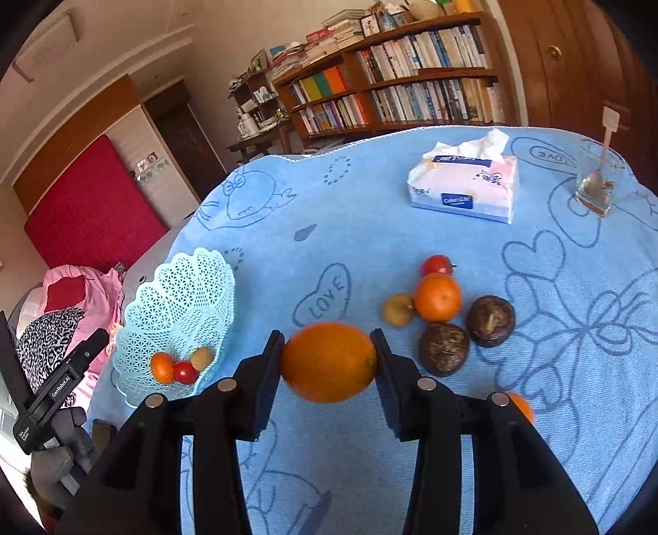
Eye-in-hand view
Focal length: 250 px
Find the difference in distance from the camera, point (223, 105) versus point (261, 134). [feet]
3.8 ft
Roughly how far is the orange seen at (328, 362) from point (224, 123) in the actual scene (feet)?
14.7 ft
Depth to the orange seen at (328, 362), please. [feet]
0.3 ft
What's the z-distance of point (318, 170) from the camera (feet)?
1.5 ft
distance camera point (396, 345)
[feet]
0.6 ft
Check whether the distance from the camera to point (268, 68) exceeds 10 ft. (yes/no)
No
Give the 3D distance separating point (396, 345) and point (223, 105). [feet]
13.6 ft
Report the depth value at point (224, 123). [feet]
11.2 ft
